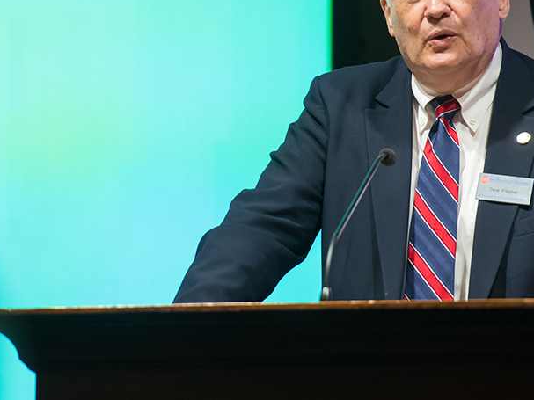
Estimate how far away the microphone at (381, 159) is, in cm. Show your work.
Edge pixels: (391, 149), (320, 299)
Physical span across the line of sight: about 22.8 cm
Span in the image = sqrt((391 - 320)^2 + (299 - 149)^2) = 166 px
Focal length: about 5040 px
Depth = focal length * physical span / span in the image = 5040 * 22.8 / 166 = 692.2 cm
